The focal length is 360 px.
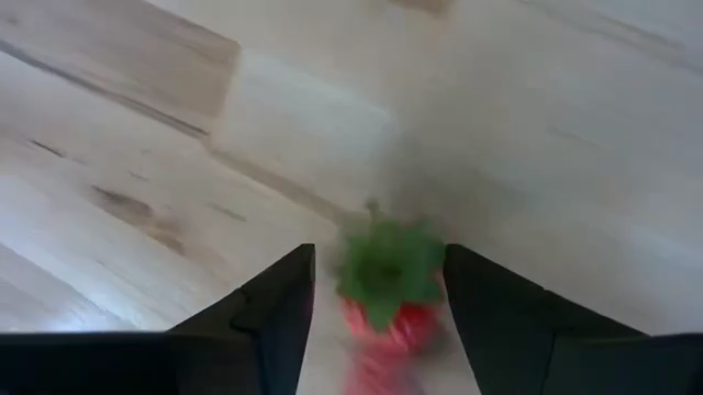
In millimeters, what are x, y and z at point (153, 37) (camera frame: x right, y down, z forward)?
(-74, -60, 130)

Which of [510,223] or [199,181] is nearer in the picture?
[510,223]

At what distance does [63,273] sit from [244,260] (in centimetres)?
9.3

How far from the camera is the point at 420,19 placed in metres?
0.11

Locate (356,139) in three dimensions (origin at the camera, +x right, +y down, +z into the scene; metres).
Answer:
(0.001, -0.020, 0.119)

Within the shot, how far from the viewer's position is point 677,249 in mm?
103

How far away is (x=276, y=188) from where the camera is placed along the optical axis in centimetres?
12.8

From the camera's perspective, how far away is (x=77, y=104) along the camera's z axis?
0.14 metres

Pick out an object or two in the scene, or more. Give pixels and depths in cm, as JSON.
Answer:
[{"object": "red toy strawberry", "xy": [391, 291], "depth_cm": 11.9}, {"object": "green leaf cap", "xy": [427, 263], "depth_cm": 11.7}]

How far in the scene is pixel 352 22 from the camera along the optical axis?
11.3cm

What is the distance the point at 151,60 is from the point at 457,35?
110 millimetres

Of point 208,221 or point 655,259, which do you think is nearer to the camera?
point 655,259

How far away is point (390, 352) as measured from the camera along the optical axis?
0.13m

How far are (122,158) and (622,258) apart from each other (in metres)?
0.18

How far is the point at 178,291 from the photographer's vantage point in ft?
0.48

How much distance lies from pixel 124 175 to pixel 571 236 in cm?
16.5

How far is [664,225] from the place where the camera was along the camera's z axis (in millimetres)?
102
